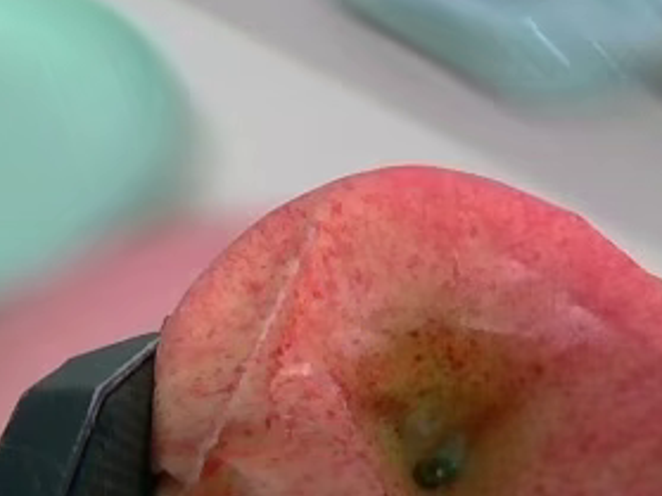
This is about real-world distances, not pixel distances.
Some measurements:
**Question:** Estimate the distance that separates the spot at pixel (202, 77) and the spot at pixel (554, 276).
**Answer:** approximately 309 mm

**Question:** Range to the spot at pixel (428, 93)?
**Answer:** approximately 402 mm

**Question:** I want the one farther from the camera, the spot at pixel (202, 77) or the spot at pixel (539, 307).
**Answer:** the spot at pixel (202, 77)

**Question:** Compute the depth of the spot at pixel (418, 231) in camera coordinates.
**Answer:** approximately 90 mm

**Question:** Is the spot at pixel (544, 48) further away from the camera than the spot at pixel (96, 435)?
**Answer:** yes

